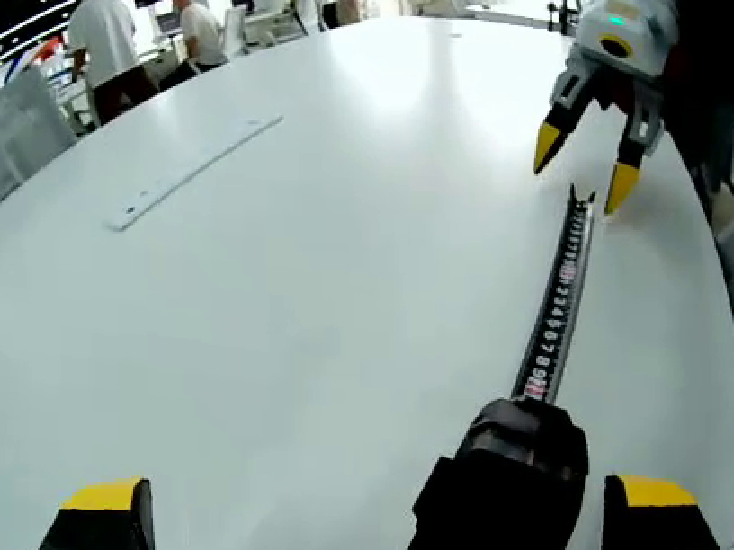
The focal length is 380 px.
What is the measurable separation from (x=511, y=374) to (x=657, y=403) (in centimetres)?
9.5

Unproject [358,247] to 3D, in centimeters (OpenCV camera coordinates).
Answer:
(-0.6, -2.1, 28.9)

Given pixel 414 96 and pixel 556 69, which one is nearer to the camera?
pixel 414 96

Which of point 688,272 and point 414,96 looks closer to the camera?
point 688,272

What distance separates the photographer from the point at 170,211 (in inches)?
14.73

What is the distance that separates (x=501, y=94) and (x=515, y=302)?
453 mm

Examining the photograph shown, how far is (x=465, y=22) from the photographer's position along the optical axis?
4.410 feet

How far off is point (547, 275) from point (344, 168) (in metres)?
0.232

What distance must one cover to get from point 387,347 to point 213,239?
0.195 metres

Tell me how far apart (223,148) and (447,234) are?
350mm

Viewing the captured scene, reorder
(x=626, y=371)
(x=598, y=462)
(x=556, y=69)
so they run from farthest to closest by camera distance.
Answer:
(x=556, y=69)
(x=626, y=371)
(x=598, y=462)

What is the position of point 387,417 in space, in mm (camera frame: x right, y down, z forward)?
(10, 74, 189)

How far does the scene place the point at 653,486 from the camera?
71 mm

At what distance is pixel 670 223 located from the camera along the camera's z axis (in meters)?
0.278

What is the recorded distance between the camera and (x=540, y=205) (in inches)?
12.11

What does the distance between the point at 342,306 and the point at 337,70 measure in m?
0.659

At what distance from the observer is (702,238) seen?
0.259 meters

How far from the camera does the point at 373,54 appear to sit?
83.1 cm

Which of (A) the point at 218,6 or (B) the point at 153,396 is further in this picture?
(A) the point at 218,6

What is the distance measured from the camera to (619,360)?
191 millimetres

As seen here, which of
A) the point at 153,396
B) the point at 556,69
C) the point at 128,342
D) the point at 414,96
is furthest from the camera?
the point at 556,69

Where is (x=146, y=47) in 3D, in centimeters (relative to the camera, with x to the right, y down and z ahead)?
(-265.6, -270.6, 337.2)

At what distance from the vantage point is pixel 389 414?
0.624ft
